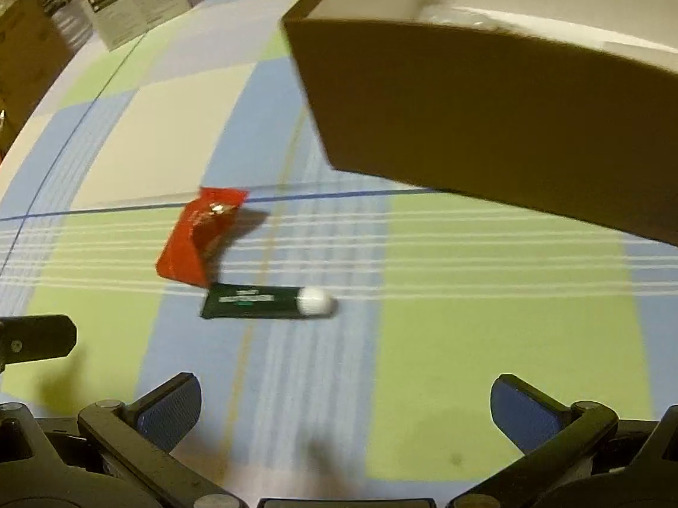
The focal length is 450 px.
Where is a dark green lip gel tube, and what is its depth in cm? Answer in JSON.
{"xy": [227, 301], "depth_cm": 26.1}
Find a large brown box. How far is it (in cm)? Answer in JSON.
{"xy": [550, 121], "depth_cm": 19.4}
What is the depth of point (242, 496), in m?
0.205
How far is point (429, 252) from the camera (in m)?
0.259
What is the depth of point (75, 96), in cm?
46.7
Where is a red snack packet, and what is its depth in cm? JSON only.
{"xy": [206, 218], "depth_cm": 27.3}
